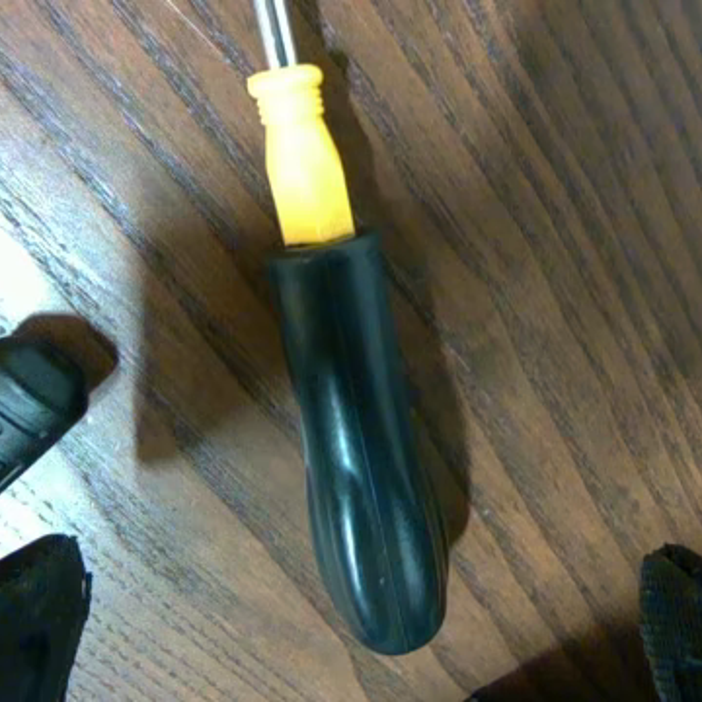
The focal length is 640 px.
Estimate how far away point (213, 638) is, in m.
0.129
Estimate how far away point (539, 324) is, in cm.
11.6
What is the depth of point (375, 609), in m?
0.106
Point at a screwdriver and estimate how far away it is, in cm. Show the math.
Location: (377, 525)
Edges: (283, 336), (390, 314)
Apparent size = sqrt((390 - 283)**2 + (336 - 314)**2) = 109 px
Actual size ~ 1.7 cm
Depth = focal length * actual size / apparent size = 640 * 1.7 / 109 = 10.0 cm
